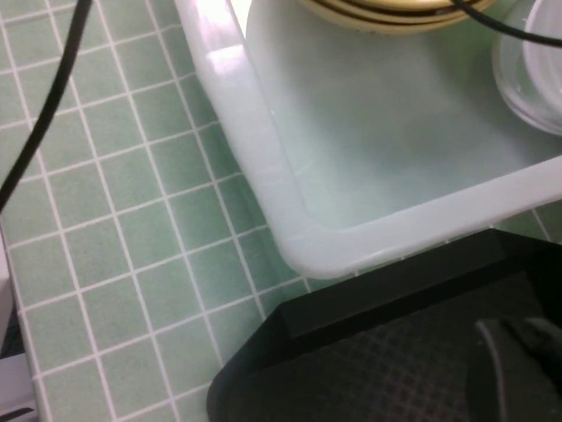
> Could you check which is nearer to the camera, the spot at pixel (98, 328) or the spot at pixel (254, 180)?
the spot at pixel (254, 180)
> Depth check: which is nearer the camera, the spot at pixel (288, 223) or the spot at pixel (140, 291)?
the spot at pixel (288, 223)
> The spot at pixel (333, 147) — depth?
44.1 cm
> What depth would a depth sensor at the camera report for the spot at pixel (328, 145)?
44.2 cm
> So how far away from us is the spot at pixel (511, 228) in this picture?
41.9 cm
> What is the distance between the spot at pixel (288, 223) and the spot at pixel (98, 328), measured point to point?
19.5 cm
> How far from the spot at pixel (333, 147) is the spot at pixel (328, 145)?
0.5 cm
